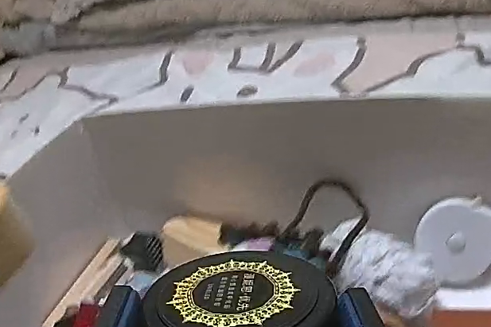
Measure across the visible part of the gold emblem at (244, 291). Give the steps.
True size ≈ 3.0 cm
Opposite edges: (169, 304), (293, 284)
Size in pixels = √((293 − 169)² + (304 − 284)²) = 126 px
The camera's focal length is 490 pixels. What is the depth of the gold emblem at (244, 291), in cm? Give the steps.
Distance from the camera = focal length × true size / size in pixels = 490 × 3.0 / 126 = 11.7 cm
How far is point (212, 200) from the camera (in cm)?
35.3
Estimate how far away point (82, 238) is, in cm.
35.9
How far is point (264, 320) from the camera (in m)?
0.11
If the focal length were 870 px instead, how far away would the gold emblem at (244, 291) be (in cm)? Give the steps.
Distance from the camera = focal length × true size / size in pixels = 870 × 3.0 / 126 = 20.7 cm
